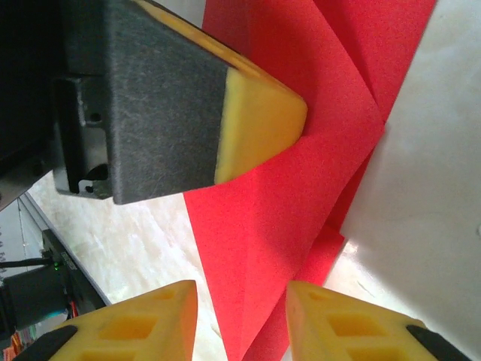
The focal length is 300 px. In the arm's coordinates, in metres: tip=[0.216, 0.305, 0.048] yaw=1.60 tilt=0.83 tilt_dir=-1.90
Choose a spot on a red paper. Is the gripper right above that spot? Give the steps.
Red paper: at (343, 54)
Going straight down, the gripper lands at: (304, 260)
Offset right in the picture ≈ 0.011 m
Offset up in the picture ≈ 0.076 m
Picture right, in the arm's axes = (cos(yaw), sin(yaw)) = (cos(1.60), sin(1.60)) = (-0.029, 1.000)
Picture up, in the arm's axes = (-sin(yaw), cos(yaw)) = (-1.000, -0.029)
Move = offset right * picture right + offset up * picture up = 0.011 * (-0.029, 1.000) + 0.076 * (-1.000, -0.029) = (-0.076, 0.009) m
New position = tip + move = (0.216, 0.305) + (-0.076, 0.009) = (0.140, 0.314) m
Length of the move = sqrt((-0.076)^2 + 0.009^2) = 0.077 m
Lined up (within 0.02 m)? 0.077 >= 0.02, so no
